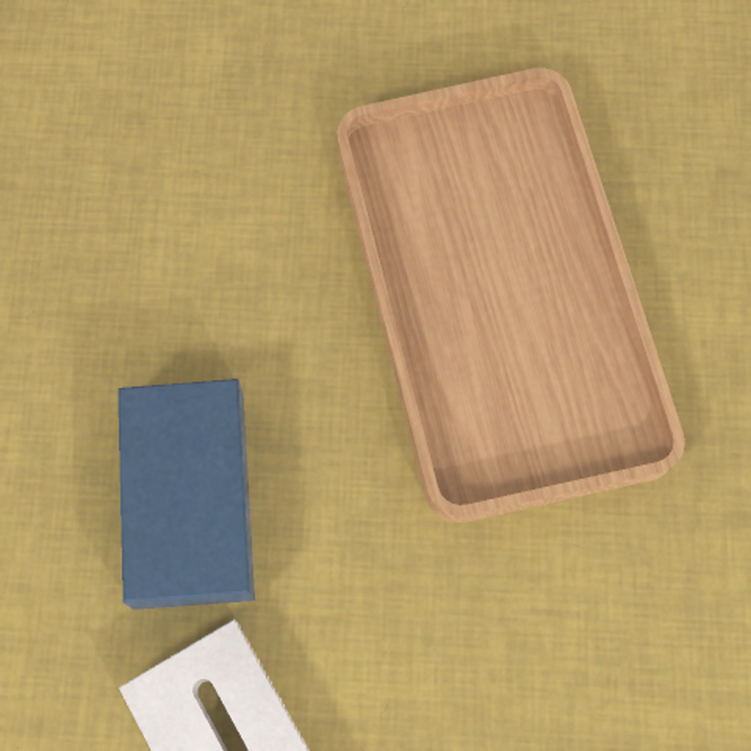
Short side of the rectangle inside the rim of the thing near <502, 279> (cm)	9.2 centimeters
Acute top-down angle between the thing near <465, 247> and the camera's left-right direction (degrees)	77°
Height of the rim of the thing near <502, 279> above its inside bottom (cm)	1.0 centimeters
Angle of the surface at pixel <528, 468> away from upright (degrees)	90°
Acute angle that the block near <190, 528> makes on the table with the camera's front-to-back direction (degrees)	8°
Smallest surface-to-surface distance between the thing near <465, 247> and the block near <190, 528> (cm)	6.1 centimeters
